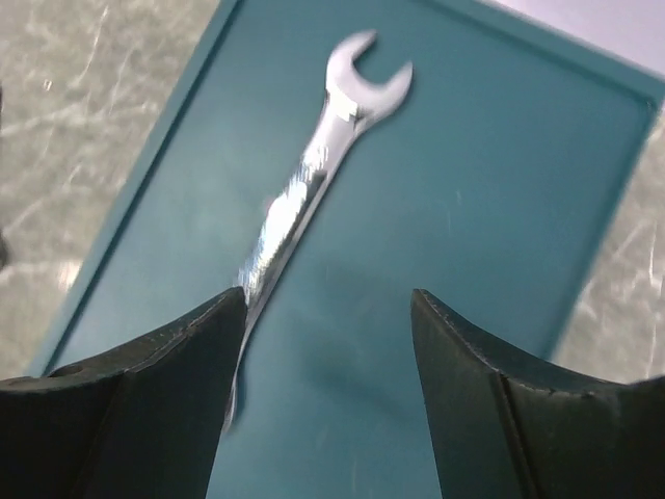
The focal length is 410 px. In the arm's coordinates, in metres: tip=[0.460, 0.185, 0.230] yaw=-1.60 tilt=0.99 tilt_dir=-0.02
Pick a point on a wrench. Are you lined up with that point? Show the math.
Wrench: at (356, 103)
Going straight down, the gripper lands at: (333, 296)
Gap right in the image ~ 0.012 m
Gap up in the image ~ 0.097 m
Image right, in the arm's axes = (cos(yaw), sin(yaw)) = (cos(-1.60), sin(-1.60)) = (-0.029, -1.000)
Image up, in the arm's axes = (-sin(yaw), cos(yaw)) = (1.000, -0.029)
Move = gap right * image right + gap up * image up = 0.012 * (-0.029, -1.000) + 0.097 * (1.000, -0.029) = (0.097, -0.015) m
Goal = tip + move = (0.460, 0.185) + (0.097, -0.015) = (0.557, 0.170) m
Distance to move = sqrt(0.097**2 + (-0.015)**2) = 0.098 m
Lined up (within 0.02 m)? 0.098 >= 0.02, so no
